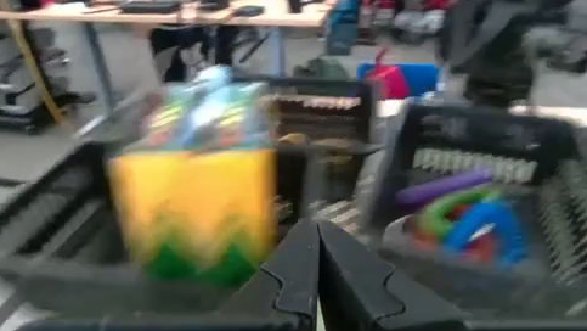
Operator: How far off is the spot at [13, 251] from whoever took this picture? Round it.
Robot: approx. 19 cm
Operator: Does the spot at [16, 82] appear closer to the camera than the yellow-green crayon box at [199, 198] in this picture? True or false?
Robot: false
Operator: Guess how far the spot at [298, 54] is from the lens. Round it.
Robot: approx. 342 cm
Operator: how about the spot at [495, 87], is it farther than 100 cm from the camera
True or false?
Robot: false
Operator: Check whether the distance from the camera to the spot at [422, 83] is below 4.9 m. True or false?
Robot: true
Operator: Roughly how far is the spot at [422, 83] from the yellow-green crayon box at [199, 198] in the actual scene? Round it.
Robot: approx. 230 cm
